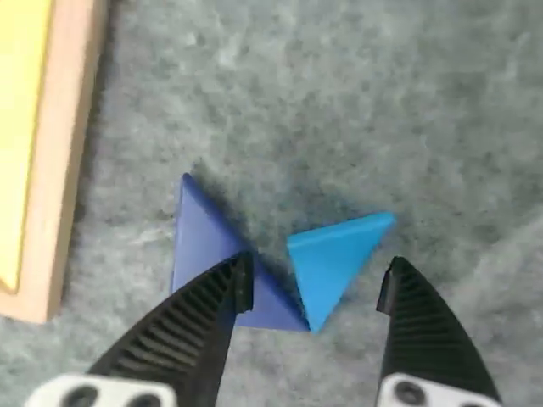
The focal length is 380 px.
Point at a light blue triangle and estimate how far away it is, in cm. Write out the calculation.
Pixel: (335, 254)
Endpoints: (296, 234), (355, 275)
Size in the image = sqrt((355 - 296)^2 + (275 - 234)^2) = 72 px
Actual size: about 2.3 cm
Distance = focal length * actual size / size in the image = 380 * 2.3 / 72 = 12.1 cm
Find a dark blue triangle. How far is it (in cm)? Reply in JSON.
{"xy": [208, 245], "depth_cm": 12.6}
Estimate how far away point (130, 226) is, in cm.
13.3
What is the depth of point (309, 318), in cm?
12.9
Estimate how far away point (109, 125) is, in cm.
12.1
